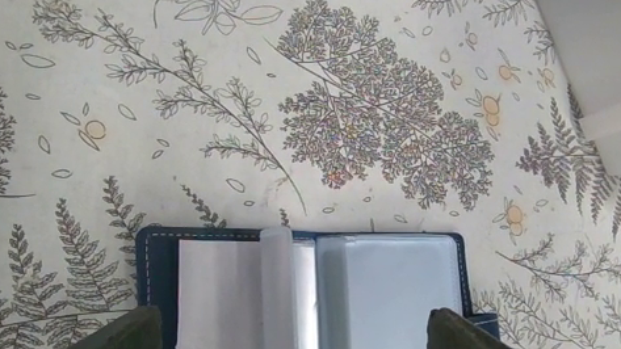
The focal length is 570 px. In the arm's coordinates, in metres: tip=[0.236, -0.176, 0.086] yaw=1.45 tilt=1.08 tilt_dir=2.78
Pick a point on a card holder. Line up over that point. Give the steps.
Card holder: pixel (159, 238)
Spot straight below the gripper: (219, 325)
Gap right in the picture ~ -0.024 m
Gap up in the picture ~ 0.032 m
Picture right, in the arm's axes = (cos(yaw), sin(yaw)) = (cos(1.45), sin(1.45)) = (0.121, 0.993)
Picture up, in the arm's axes = (-sin(yaw), cos(yaw)) = (-0.993, 0.121)
Move = gap right * picture right + gap up * picture up = -0.024 * (0.121, 0.993) + 0.032 * (-0.993, 0.121) = (-0.035, -0.020) m
Goal = tip + move = (0.236, -0.176) + (-0.035, -0.020) = (0.201, -0.196) m
Length of the move = sqrt((-0.035)**2 + (-0.020)**2) = 0.040 m
Lined up already (within 0.02 m)? 0.040 >= 0.02, so no
